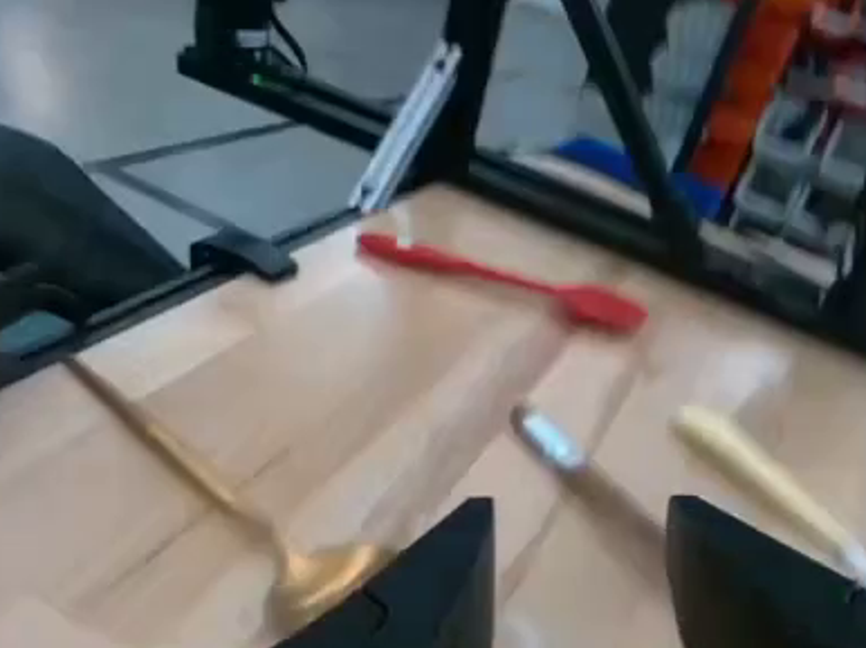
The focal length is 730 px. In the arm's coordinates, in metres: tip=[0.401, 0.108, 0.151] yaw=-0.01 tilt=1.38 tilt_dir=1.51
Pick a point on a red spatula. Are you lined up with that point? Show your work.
Red spatula: pixel (597, 308)
Spot straight below the gripper: below the picture
Error right in the picture ≈ 0.078 m
Error up in the picture ≈ 0.361 m
Picture right, in the arm's axes = (cos(yaw), sin(yaw)) = (cos(-0.01), sin(-0.01)) = (1.000, -0.010)
Picture up, in the arm's axes = (-sin(yaw), cos(yaw)) = (0.010, 1.000)
Move = error right · picture right + error up · picture up = 0.078 · (1.000, -0.010) + 0.361 · (0.010, 1.000) = (0.082, 0.360) m
New position = tip + move = (0.401, 0.108) + (0.082, 0.360) = (0.483, 0.468) m
Length of the move = √(0.082² + 0.360²) = 0.369 m
Lined up (within 0.02 m)? 0.369 ≥ 0.02, so no
